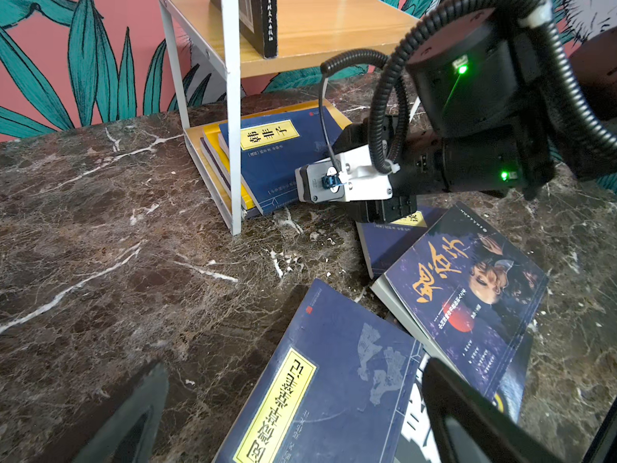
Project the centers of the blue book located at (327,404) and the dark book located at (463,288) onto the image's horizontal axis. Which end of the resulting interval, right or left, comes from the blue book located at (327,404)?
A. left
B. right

A. left

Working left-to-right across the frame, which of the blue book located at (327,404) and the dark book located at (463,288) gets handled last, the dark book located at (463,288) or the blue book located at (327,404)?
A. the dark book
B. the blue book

A. the dark book

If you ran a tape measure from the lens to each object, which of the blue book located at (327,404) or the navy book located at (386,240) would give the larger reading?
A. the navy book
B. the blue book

A. the navy book

